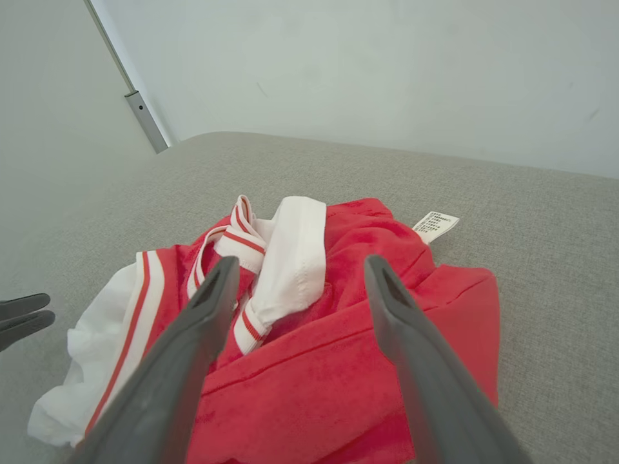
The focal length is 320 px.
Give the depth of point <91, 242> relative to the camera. approximately 0.355 metres
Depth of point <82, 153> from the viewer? approximately 0.844 metres
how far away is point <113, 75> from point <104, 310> approximately 0.904 metres
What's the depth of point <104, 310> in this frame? approximately 0.202 metres
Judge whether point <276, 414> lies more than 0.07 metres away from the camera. yes
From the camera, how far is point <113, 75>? approximately 0.852 metres
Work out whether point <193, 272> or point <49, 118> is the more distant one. point <49, 118>
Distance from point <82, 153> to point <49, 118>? approximately 0.110 metres
